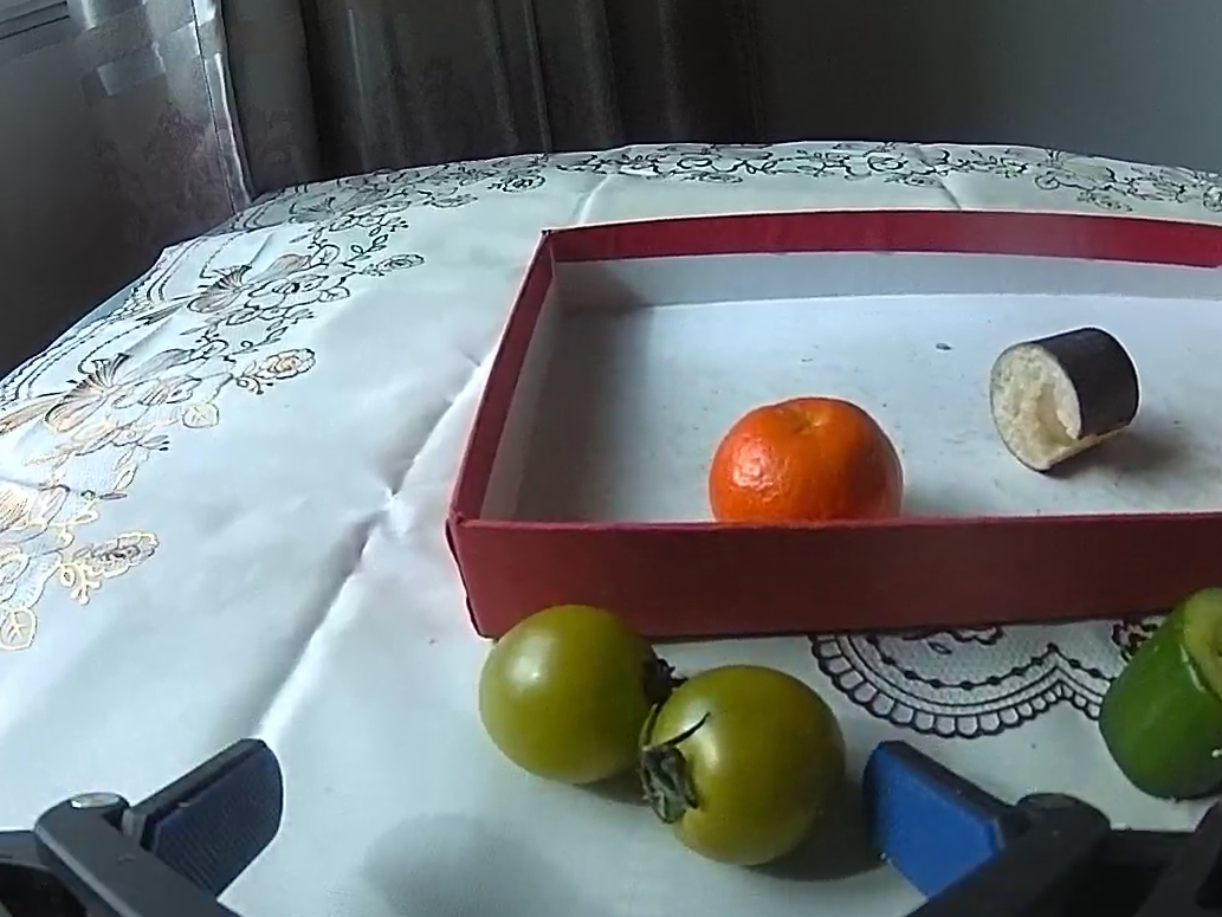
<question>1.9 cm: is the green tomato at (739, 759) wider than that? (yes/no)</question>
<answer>Yes.</answer>
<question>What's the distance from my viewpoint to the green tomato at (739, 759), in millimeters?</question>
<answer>134 mm.</answer>
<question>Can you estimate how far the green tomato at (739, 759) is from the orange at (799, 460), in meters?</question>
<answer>0.074 m.</answer>
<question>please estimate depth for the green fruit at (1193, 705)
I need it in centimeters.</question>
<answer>12.7 cm.</answer>
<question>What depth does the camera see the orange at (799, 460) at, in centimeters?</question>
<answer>18.3 cm.</answer>
